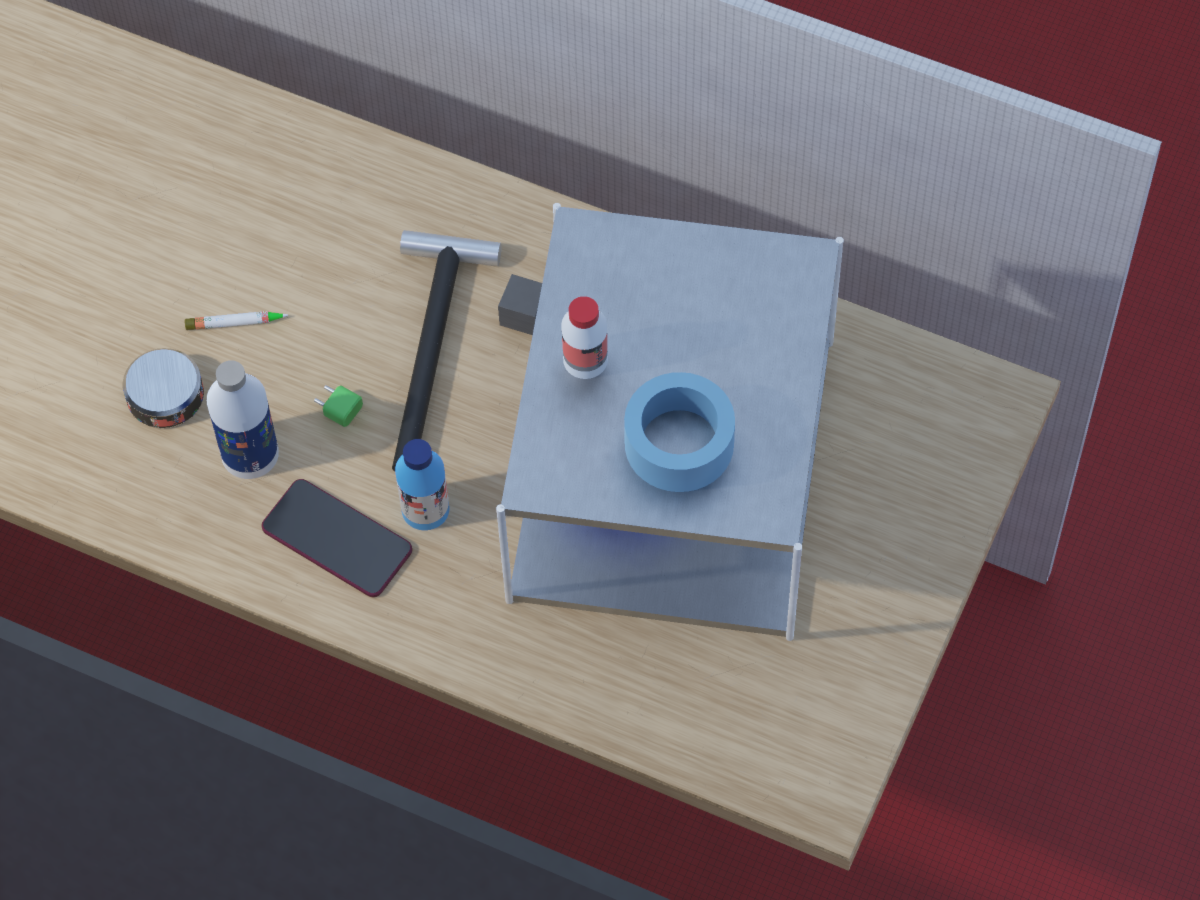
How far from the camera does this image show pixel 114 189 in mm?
3538

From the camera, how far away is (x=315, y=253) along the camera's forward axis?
349.3 cm

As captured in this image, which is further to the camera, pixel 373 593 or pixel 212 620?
pixel 212 620

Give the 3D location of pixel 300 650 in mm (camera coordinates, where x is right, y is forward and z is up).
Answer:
(-410, 4266, -275)

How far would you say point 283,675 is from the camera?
167.29 inches

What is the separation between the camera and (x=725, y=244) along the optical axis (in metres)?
3.238

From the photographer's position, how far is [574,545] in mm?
3300

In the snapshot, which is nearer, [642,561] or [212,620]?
[642,561]

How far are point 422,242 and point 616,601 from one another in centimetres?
48.8

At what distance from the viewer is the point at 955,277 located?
372.9 cm

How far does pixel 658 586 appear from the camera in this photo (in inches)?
128.98

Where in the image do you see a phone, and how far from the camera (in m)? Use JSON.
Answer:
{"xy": [337, 537], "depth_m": 3.317}

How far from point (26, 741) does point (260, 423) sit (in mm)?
410

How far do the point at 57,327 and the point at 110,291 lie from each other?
2.84 inches

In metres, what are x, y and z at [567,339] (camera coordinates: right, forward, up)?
(-0.032, 3.109, 0.110)

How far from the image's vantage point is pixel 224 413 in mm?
3246

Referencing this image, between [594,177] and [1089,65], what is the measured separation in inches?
44.18

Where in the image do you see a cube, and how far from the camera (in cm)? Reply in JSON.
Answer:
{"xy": [519, 304], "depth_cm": 340.7}

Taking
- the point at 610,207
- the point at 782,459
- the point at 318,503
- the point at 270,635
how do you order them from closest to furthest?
the point at 782,459
the point at 318,503
the point at 610,207
the point at 270,635
